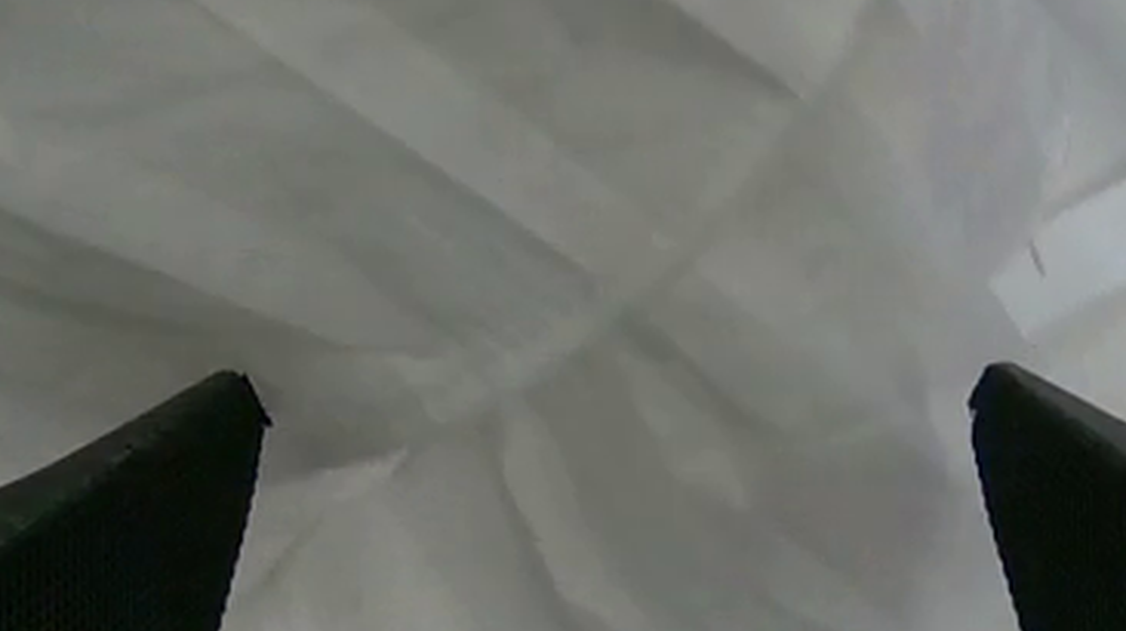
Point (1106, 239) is 20 millimetres above the table.
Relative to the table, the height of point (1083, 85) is 0 millimetres.
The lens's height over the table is 367 millimetres.
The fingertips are 219 millimetres off the table.
